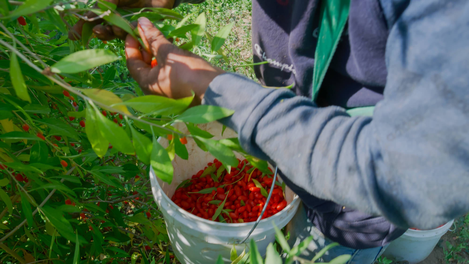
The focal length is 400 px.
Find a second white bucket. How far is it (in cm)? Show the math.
Position in the image: (415, 244)
Opposite edges: (385, 256), (452, 223)
Apparent size = √((452 − 385)² + (256 − 223)²) = 75 px
Real size ≈ 20.3 cm
Depth = focal length × real size ÷ apparent size = 400 × 20.3 ÷ 75 = 108.3 cm
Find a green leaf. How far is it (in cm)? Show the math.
Position in the image: (158, 104)
Opposite edges: (122, 103), (188, 105)
Apparent size = √((188 − 122)² + (105 − 103)²) = 66 px
Real size ≈ 7.3 cm
Depth = focal length × real size ÷ apparent size = 400 × 7.3 ÷ 66 = 44.2 cm
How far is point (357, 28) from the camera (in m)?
0.489
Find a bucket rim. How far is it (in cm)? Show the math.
Position in the image: (209, 221)
Opposite edges: (153, 196), (298, 203)
Apparent size = √((298 − 153)² + (203 − 196)²) = 145 px
Real size ≈ 27.9 cm
Depth = focal length × real size ÷ apparent size = 400 × 27.9 ÷ 145 = 77.0 cm
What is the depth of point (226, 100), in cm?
48.6
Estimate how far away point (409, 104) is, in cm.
40.7
